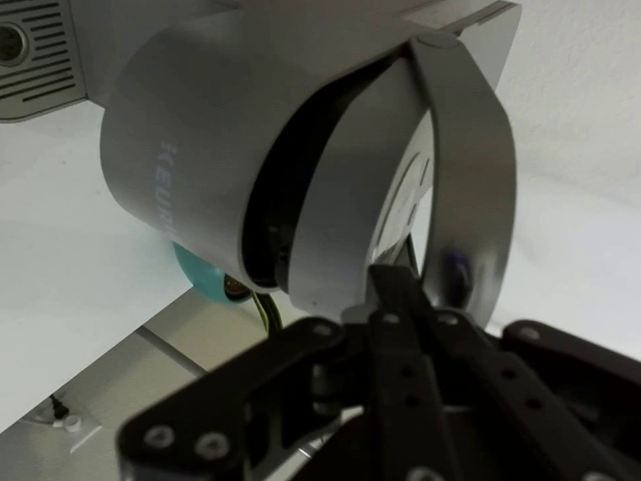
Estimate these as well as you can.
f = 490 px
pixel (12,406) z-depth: 52.6 centimeters
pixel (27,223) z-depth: 42.4 centimeters
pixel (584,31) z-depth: 56.4 centimeters
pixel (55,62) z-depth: 35.1 centimeters
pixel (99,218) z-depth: 49.2 centimeters
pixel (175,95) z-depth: 20.9 centimeters
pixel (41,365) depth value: 53.5 centimeters
